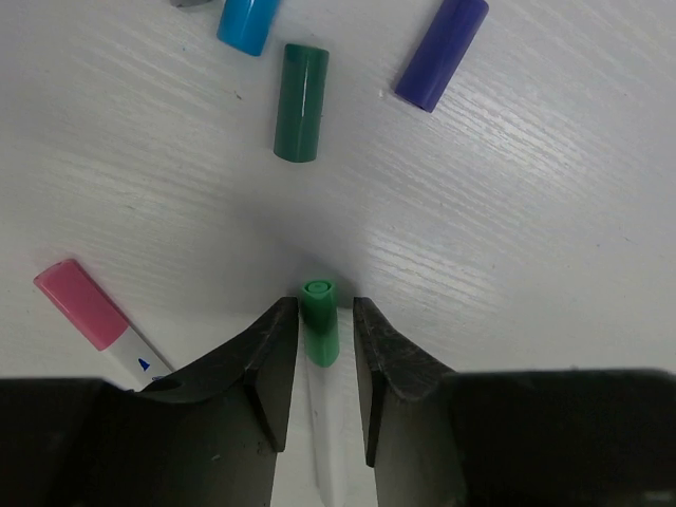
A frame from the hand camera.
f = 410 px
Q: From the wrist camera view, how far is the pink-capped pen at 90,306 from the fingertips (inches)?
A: It measures 3.1 inches.
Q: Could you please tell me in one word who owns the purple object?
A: Unknown
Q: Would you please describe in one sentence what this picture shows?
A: A black two-fingered gripper is positioned around a white marker with a green end on a pale surface, with a pink-capped marker and blue, green and purple caps nearby.
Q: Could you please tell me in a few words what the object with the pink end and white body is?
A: A marker pen
